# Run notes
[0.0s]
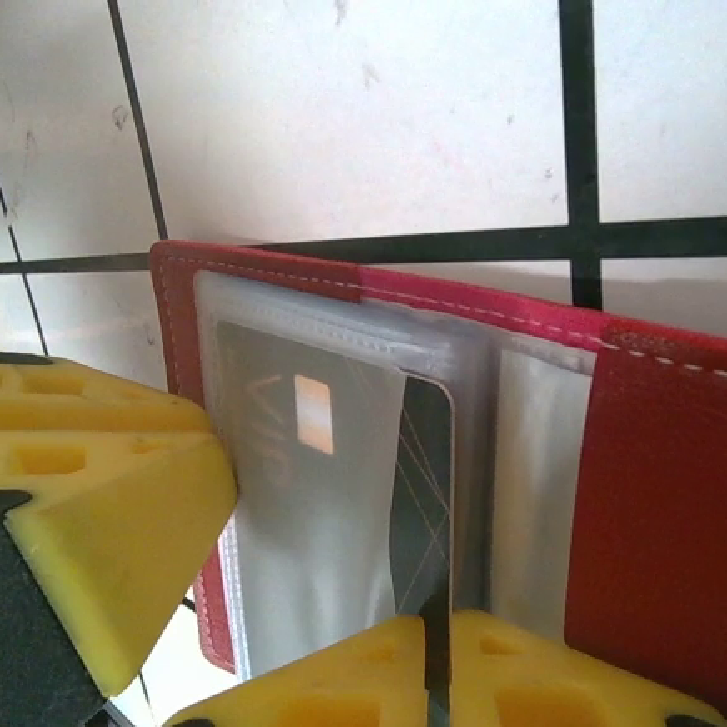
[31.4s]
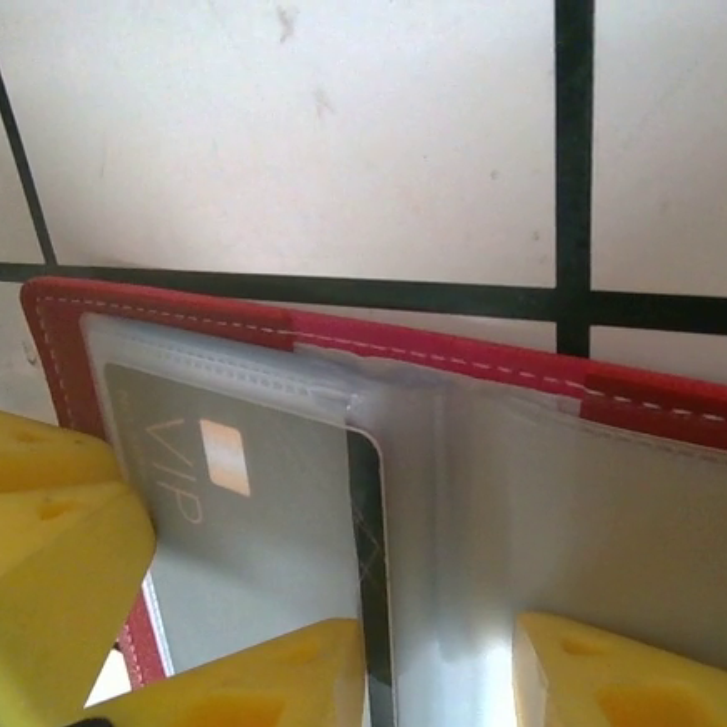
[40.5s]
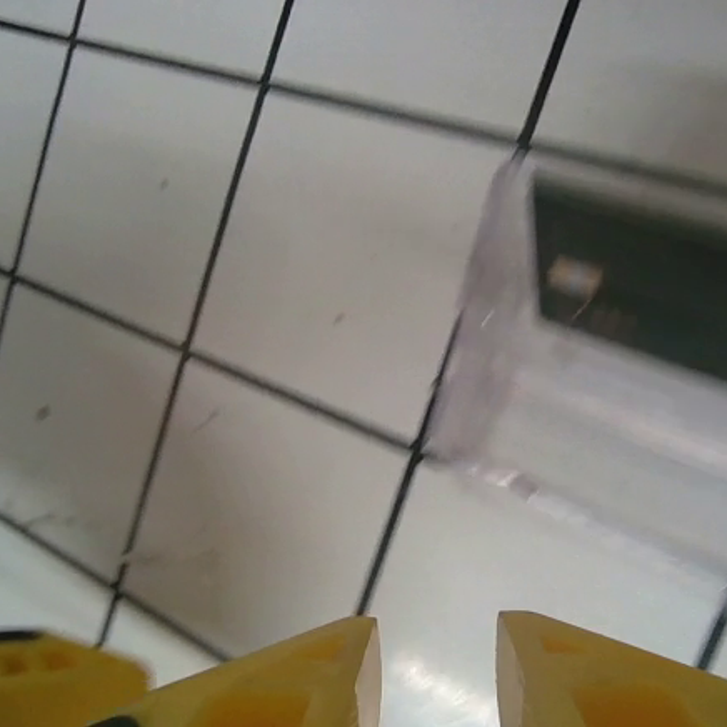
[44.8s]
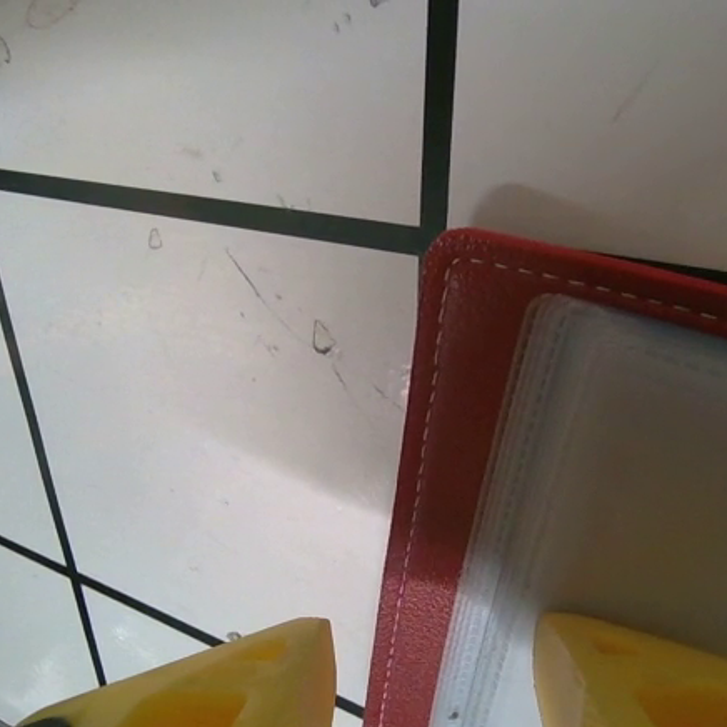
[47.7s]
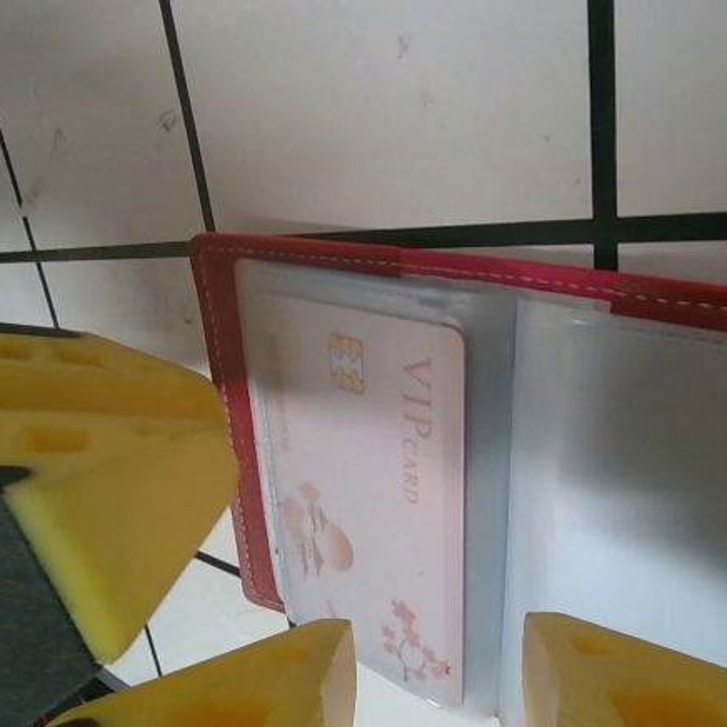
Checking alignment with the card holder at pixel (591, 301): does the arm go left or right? The answer is right.
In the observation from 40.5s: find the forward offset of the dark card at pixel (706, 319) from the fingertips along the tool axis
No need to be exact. About 70 mm along the axis.
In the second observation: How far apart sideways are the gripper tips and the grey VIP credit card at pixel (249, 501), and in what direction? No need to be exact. For the grey VIP credit card at pixel (249, 501): 28 mm to the left.
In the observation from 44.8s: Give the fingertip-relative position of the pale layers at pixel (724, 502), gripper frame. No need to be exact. I'd say 31 mm to the right, 30 mm up and 8 mm back.
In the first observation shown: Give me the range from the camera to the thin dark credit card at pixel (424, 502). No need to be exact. About 92 mm from the camera.
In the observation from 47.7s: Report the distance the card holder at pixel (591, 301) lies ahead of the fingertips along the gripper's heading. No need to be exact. The card holder at pixel (591, 301): 29 mm.
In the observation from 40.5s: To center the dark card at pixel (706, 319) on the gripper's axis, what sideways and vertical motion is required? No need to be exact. You'd go 60 mm to the right and 25 mm up.
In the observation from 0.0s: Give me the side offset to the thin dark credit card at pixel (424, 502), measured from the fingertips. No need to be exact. Roughly 2 mm to the left for the thin dark credit card at pixel (424, 502).
